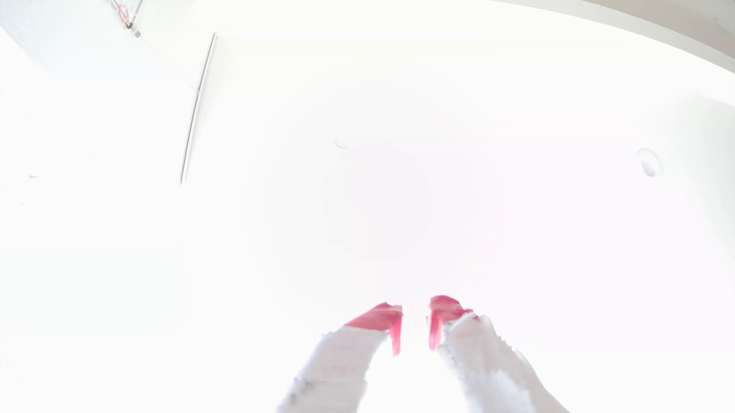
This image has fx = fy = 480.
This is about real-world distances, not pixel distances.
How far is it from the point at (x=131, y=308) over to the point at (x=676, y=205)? A straight line from the point at (x=131, y=308) to the point at (x=676, y=205) would be 17.5 inches long.
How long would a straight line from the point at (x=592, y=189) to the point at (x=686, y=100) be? The point at (x=592, y=189) and the point at (x=686, y=100) sit about 6.3 inches from each other.
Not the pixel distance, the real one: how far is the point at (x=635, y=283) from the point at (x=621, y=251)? From the point at (x=635, y=283) to the point at (x=621, y=251) it is 1.1 inches.
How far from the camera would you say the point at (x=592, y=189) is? The point at (x=592, y=189) sits 12.8 inches from the camera.
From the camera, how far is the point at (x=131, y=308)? The range from the camera to the point at (x=131, y=308) is 11.9 inches.
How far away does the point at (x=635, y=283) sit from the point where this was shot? From the viewpoint of this photo, the point at (x=635, y=283) is 12.3 inches away.
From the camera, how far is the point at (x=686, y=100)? Relative to the camera, the point at (x=686, y=100) sits at a depth of 13.6 inches.
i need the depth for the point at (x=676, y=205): The depth of the point at (x=676, y=205) is 12.8 inches.
